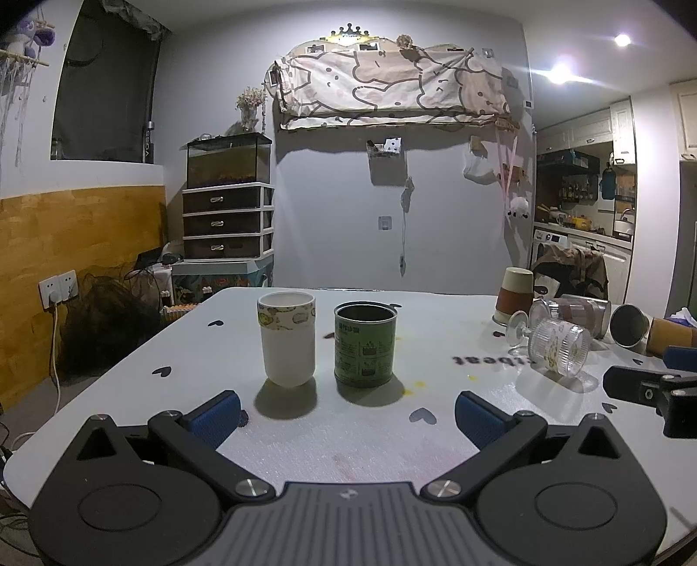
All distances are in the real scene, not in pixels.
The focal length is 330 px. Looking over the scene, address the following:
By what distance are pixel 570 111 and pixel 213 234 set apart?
2.879m

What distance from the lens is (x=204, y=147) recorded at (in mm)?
1056

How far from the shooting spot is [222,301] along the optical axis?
26.80 inches

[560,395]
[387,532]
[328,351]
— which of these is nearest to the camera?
[387,532]

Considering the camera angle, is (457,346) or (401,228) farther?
(401,228)

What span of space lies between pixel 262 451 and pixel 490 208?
1.314 meters

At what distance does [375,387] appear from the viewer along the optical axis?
0.375m

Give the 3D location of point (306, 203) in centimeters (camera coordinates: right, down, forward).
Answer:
(-16.9, -47.5, 129.0)

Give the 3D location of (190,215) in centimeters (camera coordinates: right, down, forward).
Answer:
(-60.5, -39.5, 110.4)

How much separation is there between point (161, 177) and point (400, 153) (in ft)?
3.586

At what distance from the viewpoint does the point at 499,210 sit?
4.021 ft

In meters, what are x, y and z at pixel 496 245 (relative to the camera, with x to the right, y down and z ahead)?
(0.643, -0.315, 1.280)

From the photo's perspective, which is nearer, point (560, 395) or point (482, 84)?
point (560, 395)

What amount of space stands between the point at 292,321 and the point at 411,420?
16.0 cm

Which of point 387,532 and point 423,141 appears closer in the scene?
point 387,532

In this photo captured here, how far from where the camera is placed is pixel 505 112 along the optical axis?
1.016 metres

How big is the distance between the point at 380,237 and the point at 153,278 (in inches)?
36.16

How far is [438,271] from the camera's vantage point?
4.410ft

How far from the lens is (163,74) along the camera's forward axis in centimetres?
107.4

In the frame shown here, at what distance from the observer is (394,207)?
4.177ft

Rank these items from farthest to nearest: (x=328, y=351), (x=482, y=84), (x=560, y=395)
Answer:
(x=482, y=84) → (x=328, y=351) → (x=560, y=395)

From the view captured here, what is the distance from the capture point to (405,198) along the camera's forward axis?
1.256 m

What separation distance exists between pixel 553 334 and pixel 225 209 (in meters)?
1.107
